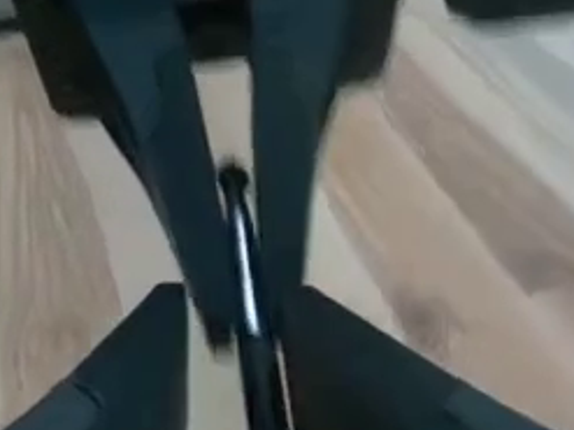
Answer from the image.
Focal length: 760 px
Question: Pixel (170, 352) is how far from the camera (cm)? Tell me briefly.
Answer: Somewhere near 8.3 centimetres.

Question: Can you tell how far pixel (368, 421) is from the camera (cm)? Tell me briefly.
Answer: Depth: 7.6 centimetres.

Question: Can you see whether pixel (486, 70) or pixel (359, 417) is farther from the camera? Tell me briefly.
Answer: The more distant is pixel (486, 70).

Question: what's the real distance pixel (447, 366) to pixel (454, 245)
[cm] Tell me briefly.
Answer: Around 5.2 centimetres.

